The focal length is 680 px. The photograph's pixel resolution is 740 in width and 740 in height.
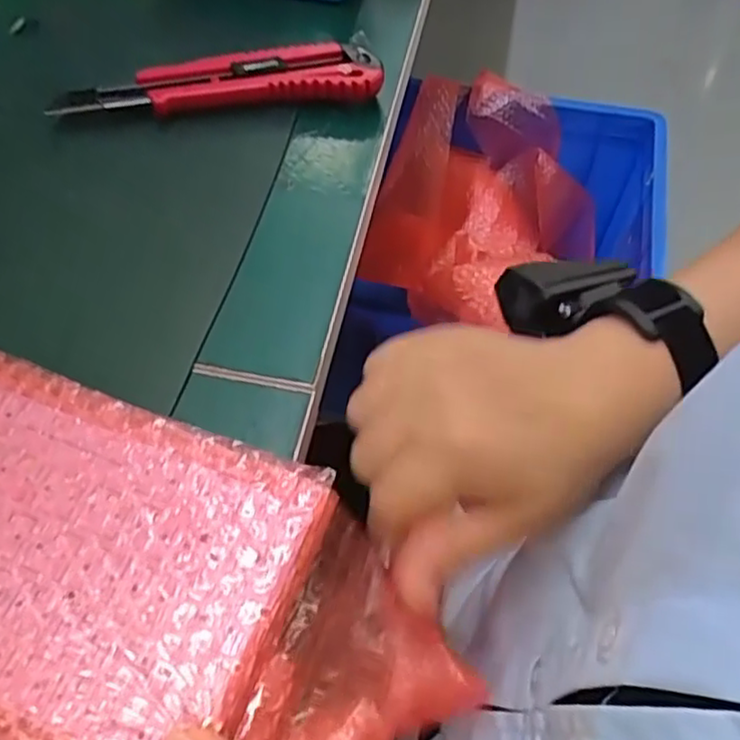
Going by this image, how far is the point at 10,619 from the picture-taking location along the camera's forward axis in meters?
0.226

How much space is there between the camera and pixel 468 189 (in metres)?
1.022

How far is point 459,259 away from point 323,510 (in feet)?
1.953

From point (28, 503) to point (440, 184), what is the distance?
844 millimetres

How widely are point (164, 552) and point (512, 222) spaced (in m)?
0.908

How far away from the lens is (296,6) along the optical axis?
0.455 m

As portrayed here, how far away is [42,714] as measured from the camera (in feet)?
0.698

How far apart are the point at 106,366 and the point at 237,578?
196 mm

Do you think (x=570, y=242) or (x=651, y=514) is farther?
(x=570, y=242)

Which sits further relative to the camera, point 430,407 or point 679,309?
point 679,309

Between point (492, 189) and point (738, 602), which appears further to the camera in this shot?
point (492, 189)

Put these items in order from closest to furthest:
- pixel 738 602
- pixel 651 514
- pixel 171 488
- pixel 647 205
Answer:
pixel 738 602
pixel 651 514
pixel 171 488
pixel 647 205

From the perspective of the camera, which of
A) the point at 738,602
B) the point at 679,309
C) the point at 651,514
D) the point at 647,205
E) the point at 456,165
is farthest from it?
the point at 456,165

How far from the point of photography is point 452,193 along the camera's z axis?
1.003 metres

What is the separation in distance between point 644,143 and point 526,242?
0.223m

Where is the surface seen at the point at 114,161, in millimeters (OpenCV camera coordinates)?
(-140, -114, 370)

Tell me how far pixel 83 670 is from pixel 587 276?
0.263 metres

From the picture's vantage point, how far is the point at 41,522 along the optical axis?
24.1cm

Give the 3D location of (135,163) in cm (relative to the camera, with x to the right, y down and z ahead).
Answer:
(-12.8, -11.3, 37.0)

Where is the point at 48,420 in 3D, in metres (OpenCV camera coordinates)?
(-0.123, 0.019, 0.259)

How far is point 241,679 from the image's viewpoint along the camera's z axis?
0.718 feet

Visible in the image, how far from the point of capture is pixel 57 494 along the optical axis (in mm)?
246

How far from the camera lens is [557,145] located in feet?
3.427
